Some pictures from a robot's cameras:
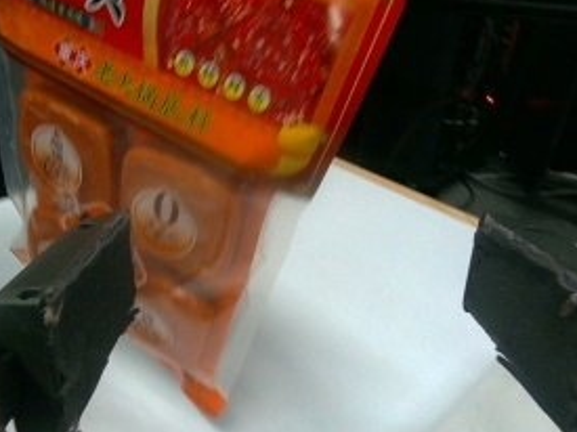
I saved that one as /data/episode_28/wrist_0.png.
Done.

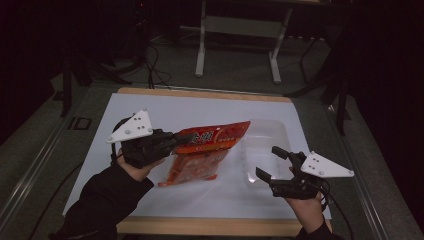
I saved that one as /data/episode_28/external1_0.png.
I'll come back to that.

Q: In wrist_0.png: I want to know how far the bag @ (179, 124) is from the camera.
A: About 18.0 centimeters
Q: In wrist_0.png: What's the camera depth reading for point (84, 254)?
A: About 7.6 centimeters
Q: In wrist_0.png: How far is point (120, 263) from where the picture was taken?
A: About 8.9 centimeters
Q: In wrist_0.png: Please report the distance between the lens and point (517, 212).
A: About 186.6 centimeters
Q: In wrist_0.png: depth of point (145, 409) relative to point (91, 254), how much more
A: About 24.0 centimeters
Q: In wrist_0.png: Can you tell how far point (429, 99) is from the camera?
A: About 165.0 centimeters
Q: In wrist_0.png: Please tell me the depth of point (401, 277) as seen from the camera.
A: About 46.3 centimeters
